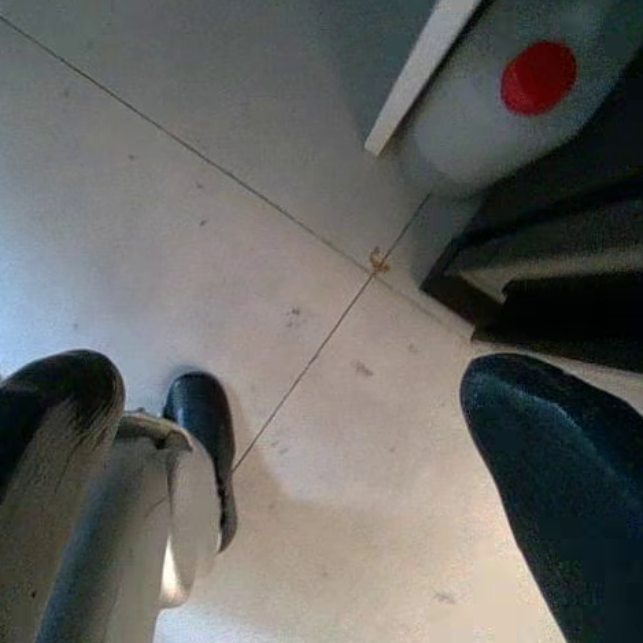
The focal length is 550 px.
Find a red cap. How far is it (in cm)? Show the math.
Position in the image: (536, 74)
Edges: (517, 56), (561, 101)
Span in the image = sqrt((561 - 517)^2 + (101 - 56)^2) = 63 px
Real span: about 4.6 cm
Distance from the camera = focal length * real span / span in the image = 550 * 4.6 / 63 = 40.2 cm
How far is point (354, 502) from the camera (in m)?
0.632
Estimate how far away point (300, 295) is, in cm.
62.0
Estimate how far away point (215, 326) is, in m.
0.627
